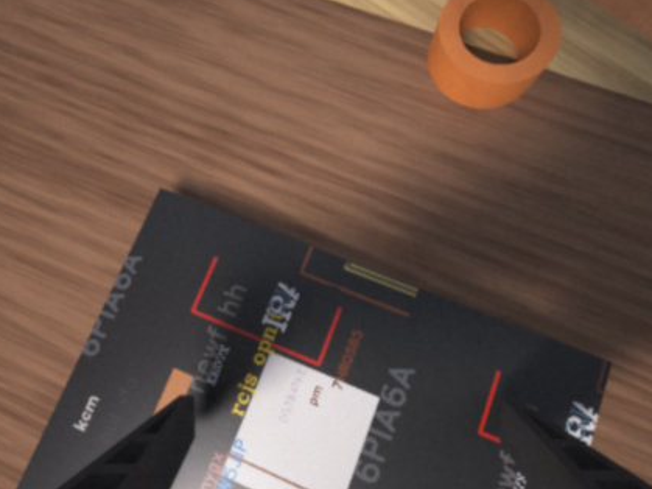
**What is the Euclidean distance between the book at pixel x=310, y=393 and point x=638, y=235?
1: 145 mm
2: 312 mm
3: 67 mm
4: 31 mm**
1: 145 mm

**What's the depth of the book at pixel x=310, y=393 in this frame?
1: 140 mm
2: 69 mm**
1: 140 mm

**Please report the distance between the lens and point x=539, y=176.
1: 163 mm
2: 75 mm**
1: 163 mm

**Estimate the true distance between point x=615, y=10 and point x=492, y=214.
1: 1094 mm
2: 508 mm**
1: 1094 mm

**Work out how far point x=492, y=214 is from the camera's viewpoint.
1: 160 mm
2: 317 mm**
1: 160 mm

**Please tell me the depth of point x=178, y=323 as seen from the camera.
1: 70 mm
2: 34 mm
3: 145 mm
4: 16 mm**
3: 145 mm

